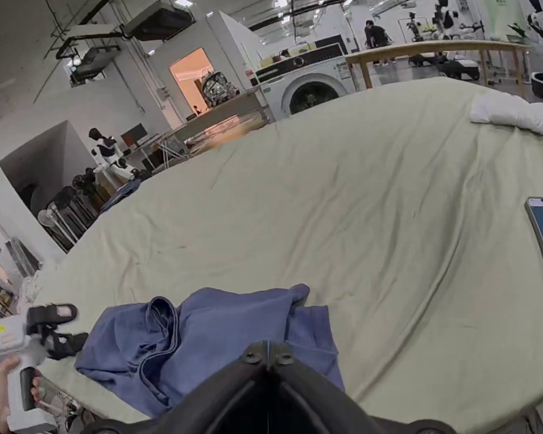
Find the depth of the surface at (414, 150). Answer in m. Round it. 0.39
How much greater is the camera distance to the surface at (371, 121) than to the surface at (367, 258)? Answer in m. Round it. 0.32
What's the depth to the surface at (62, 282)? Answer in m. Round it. 0.63
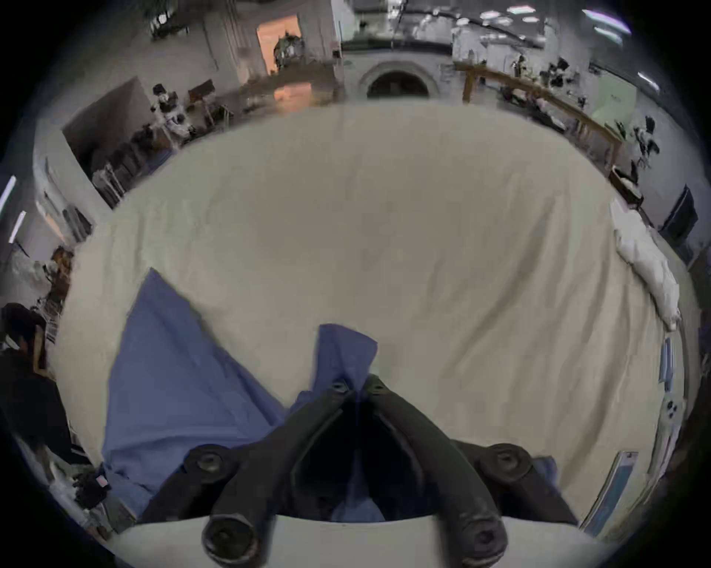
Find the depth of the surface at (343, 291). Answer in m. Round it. 0.20
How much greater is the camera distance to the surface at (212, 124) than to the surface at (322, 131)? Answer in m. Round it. 2.76
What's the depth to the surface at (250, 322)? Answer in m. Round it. 0.20
